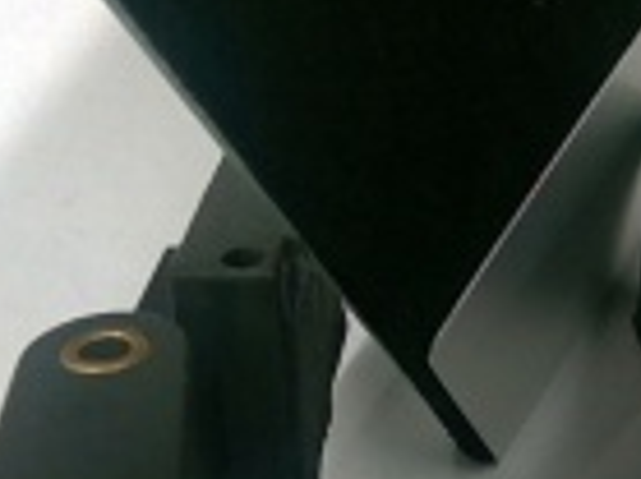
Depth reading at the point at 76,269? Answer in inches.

5.2 inches

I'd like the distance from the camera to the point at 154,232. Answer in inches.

5.1 inches

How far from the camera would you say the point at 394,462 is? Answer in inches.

4.2 inches

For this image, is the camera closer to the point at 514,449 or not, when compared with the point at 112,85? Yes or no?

Yes

